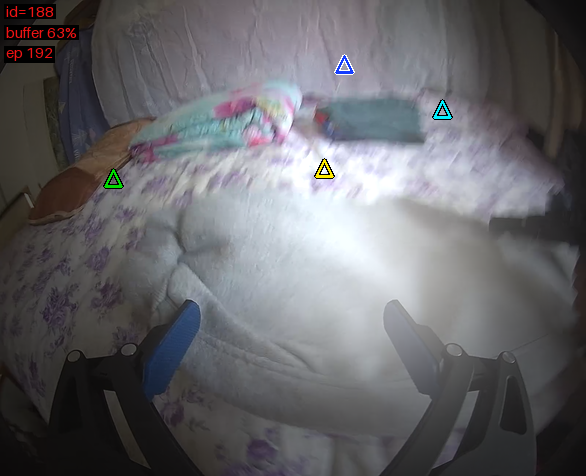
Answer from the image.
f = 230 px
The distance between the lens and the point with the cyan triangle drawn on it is 58 cm.
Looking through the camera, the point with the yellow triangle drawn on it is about 36 cm away.
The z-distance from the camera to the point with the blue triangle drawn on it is 62 cm.
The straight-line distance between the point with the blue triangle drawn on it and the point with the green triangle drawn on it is 83 cm.
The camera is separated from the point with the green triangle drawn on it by 41 cm.
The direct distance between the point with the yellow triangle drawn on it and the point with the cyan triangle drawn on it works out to 65 cm.
